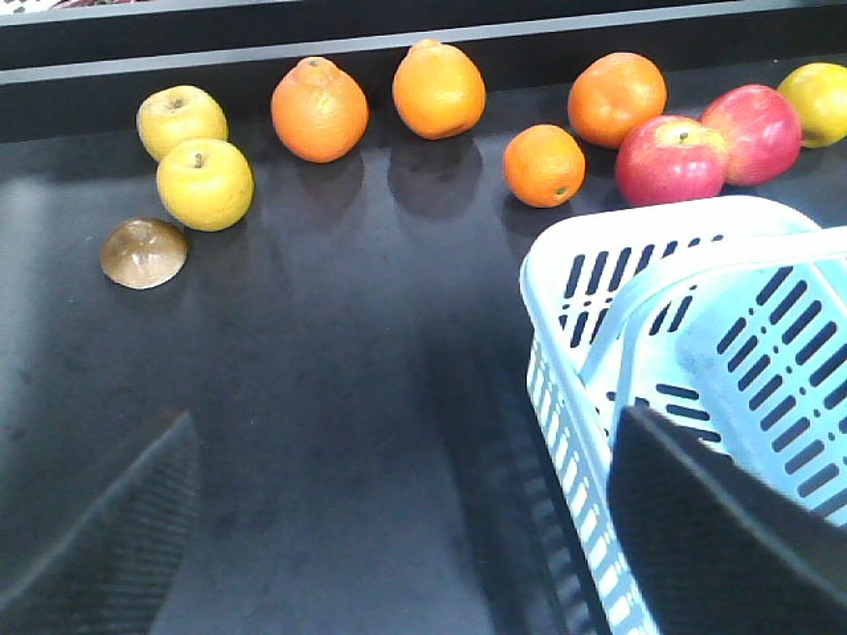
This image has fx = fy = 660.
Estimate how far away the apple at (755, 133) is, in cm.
60.6
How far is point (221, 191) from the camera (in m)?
0.567
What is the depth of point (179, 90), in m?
0.630
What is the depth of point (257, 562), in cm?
43.0
